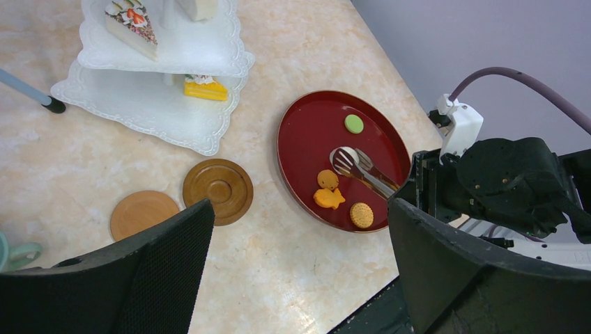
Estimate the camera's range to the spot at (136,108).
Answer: The range from the camera to the spot at (136,108) is 0.478 m.
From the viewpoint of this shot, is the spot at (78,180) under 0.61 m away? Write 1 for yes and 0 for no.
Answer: 1
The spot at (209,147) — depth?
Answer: Relative to the camera, the spot at (209,147) sits at a depth of 0.492 m.
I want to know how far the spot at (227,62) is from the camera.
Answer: The spot at (227,62) is at a depth of 0.415 m.
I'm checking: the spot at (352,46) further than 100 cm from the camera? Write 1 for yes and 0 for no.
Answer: 0
